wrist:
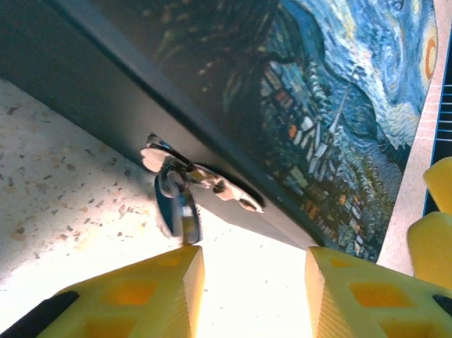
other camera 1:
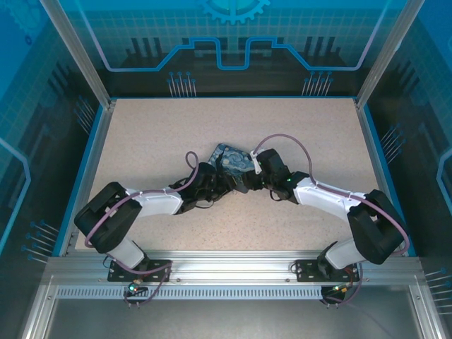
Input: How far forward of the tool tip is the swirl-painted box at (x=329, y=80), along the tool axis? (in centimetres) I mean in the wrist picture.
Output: 1.0
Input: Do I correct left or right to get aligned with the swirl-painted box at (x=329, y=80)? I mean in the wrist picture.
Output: right
